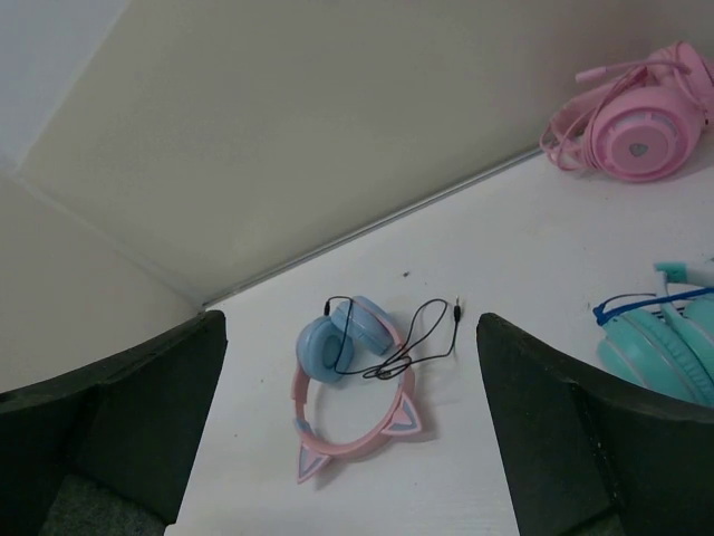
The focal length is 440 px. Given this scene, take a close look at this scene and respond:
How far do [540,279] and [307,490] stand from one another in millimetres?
378

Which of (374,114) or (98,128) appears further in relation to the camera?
(98,128)

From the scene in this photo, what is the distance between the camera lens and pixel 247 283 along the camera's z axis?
102.2cm

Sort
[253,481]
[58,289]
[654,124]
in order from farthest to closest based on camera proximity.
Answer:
[58,289], [253,481], [654,124]

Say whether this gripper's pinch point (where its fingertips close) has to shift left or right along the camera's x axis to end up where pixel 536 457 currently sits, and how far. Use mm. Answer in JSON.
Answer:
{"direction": "right", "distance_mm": 44}

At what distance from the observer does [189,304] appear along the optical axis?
110.5 cm

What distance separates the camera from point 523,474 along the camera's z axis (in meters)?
0.105

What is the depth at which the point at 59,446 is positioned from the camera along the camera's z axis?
0.069m

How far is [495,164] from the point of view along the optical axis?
28.35 inches

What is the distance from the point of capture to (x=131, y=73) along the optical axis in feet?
2.256

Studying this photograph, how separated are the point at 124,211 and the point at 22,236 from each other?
0.617 ft

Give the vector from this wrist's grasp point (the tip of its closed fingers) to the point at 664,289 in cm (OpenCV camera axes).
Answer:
(25.8, 0.2, 21.8)

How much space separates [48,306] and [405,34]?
0.827 m

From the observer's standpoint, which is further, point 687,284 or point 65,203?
point 65,203

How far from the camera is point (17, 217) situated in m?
0.861

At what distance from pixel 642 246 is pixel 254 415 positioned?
573 millimetres

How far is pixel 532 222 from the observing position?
0.582m

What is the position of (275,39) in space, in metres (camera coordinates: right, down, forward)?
(-0.132, -0.322, 0.622)

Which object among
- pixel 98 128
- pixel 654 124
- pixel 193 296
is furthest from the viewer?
pixel 193 296

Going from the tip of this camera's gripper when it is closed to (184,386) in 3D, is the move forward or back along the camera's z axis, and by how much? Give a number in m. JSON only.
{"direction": "back", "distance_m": 0.034}

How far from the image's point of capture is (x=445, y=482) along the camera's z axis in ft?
1.418

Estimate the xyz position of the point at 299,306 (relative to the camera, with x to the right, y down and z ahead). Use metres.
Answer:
(-0.123, 0.076, 0.800)

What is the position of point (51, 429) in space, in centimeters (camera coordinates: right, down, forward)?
(-4.9, 2.6, 6.8)

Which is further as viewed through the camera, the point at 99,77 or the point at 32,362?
the point at 32,362

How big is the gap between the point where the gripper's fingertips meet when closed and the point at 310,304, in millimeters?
644

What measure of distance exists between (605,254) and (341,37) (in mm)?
447

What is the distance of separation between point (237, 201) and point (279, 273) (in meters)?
0.175
